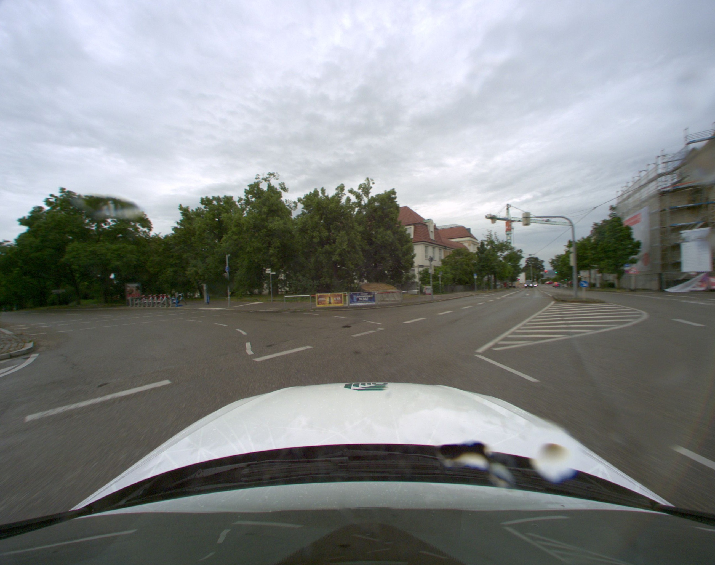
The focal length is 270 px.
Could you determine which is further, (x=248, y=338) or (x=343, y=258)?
(x=343, y=258)

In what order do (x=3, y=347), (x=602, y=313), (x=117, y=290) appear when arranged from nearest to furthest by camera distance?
(x=3, y=347) → (x=602, y=313) → (x=117, y=290)

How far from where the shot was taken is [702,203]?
1140 inches

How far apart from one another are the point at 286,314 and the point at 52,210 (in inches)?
1347

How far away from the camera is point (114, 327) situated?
11627mm

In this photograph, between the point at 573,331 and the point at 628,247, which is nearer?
the point at 573,331

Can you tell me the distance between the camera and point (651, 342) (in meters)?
6.00

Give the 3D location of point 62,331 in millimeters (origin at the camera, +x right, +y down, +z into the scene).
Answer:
(-12035, 2014, 10724)

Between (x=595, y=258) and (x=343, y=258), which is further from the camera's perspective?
(x=595, y=258)

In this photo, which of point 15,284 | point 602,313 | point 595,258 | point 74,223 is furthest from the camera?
point 15,284

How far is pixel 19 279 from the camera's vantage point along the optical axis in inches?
1949

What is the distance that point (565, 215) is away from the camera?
18.2 m

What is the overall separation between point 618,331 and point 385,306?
40.2 feet

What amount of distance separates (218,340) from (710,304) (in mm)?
22955

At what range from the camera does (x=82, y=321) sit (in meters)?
14.2

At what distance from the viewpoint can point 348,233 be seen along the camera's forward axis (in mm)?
26149

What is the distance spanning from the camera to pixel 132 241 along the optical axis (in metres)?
35.9

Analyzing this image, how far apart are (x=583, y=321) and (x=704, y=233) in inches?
1277

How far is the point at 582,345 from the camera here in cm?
581

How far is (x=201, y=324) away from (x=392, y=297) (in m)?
15.2

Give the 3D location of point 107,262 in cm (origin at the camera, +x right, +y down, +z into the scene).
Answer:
(-2980, -210, 3124)

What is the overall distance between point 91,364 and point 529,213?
938 inches

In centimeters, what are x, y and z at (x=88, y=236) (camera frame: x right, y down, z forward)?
(-3230, -511, 3151)
